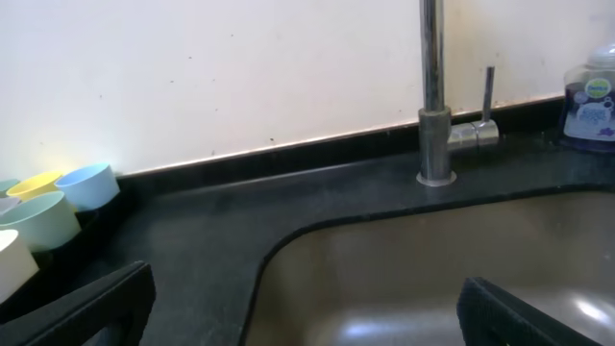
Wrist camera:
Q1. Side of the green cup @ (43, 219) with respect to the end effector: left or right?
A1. Left

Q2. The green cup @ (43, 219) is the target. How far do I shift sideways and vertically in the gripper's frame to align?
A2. Left 33.3 centimetres, down 15.6 centimetres

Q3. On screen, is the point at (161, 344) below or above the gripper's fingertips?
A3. Below

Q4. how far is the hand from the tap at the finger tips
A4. 34.8 centimetres

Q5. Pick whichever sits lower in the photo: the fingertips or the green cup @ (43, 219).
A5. The fingertips

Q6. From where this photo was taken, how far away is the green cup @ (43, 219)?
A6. 39.0 centimetres

